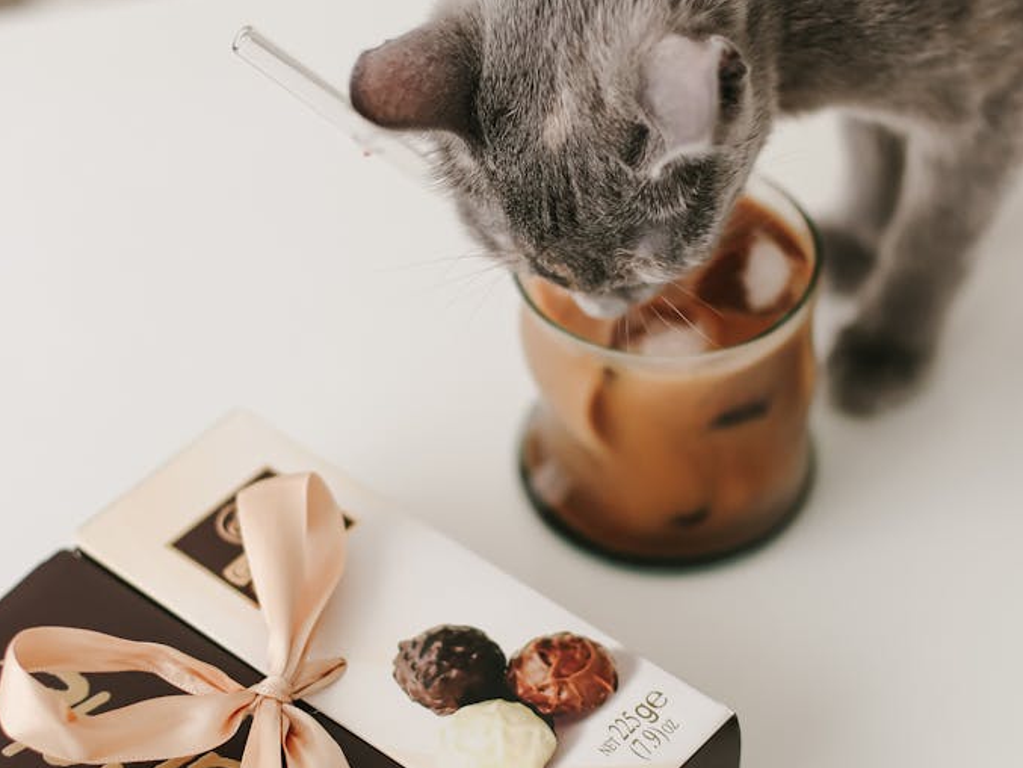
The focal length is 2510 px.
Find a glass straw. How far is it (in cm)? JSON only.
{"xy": [328, 103], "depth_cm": 81.3}
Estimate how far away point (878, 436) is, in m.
0.94
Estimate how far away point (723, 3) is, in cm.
78.4
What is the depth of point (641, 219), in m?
0.77
